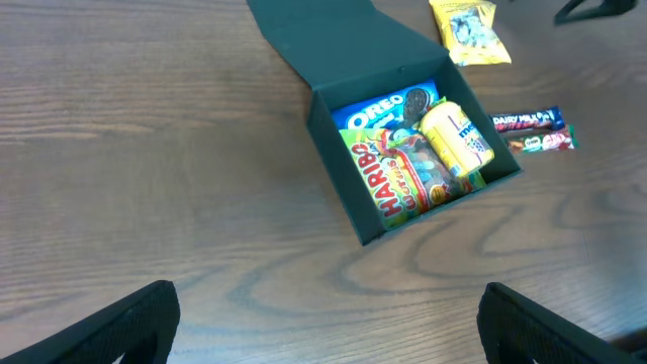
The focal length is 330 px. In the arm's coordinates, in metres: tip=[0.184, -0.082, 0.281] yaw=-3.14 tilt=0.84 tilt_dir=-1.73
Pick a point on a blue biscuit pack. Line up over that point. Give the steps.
Blue biscuit pack: at (394, 110)
Spot straight below the gripper: (275, 307)
Offset right in the picture ~ 0.141 m
Offset up in the picture ~ 0.251 m
Picture right, in the arm's axes = (cos(yaw), sin(yaw)) = (cos(-3.14), sin(-3.14)) = (-1.000, -0.002)
Picture up, in the arm's axes = (-sin(yaw), cos(yaw)) = (0.002, -1.000)
Move = offset right * picture right + offset up * picture up = 0.141 * (-1.000, -0.002) + 0.251 * (0.002, -1.000) = (-0.140, -0.251) m
Goal = tip + move = (0.184, -0.082) + (-0.140, -0.251) = (0.044, -0.333) m
Distance to move = sqrt((-0.140)**2 + (-0.251)**2) = 0.287 m
Lined up before moving (within 0.02 m)? 0.287 >= 0.02, so no
